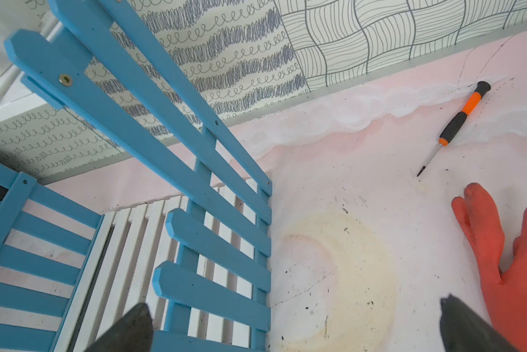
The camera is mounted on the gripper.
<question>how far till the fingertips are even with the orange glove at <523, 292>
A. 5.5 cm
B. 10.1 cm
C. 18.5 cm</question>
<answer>B</answer>
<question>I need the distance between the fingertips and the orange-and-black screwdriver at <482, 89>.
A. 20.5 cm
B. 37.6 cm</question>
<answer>B</answer>
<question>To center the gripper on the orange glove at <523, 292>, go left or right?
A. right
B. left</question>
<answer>A</answer>
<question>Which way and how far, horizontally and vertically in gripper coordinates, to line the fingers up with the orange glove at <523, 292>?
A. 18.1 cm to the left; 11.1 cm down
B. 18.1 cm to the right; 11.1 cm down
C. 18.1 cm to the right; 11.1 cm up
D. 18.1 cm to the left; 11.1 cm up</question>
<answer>B</answer>
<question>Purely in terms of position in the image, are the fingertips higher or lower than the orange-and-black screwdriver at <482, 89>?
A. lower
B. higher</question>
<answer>A</answer>
